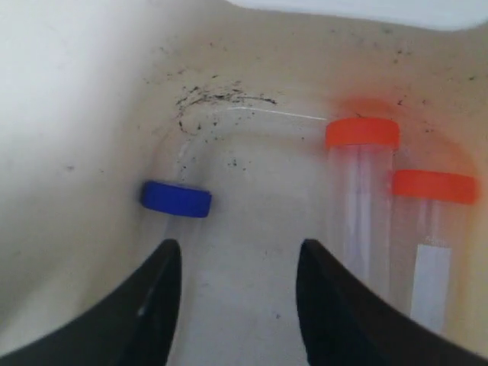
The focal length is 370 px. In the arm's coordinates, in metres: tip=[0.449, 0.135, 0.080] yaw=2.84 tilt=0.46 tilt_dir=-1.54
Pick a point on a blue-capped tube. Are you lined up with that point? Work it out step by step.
Blue-capped tube: at (176, 198)
Where the gripper would land: (263, 238)
Error right in the image: about -0.044 m
Error up in the image: about 0.020 m
Image right, in the arm's axes = (cos(yaw), sin(yaw)) = (cos(2.84), sin(2.84)) = (-0.955, 0.297)
Image up, in the arm's axes = (-sin(yaw), cos(yaw)) = (-0.297, -0.955)
Move = error right * image right + error up * image up = -0.044 * (-0.955, 0.297) + 0.020 * (-0.297, -0.955) = (0.036, -0.032) m
New position = tip + move = (0.449, 0.135) + (0.036, -0.032) = (0.485, 0.103) m
Distance to move = sqrt(0.036^2 + (-0.032)^2) = 0.048 m
Lined up (within 0.02 m)? 0.048 >= 0.02, so no
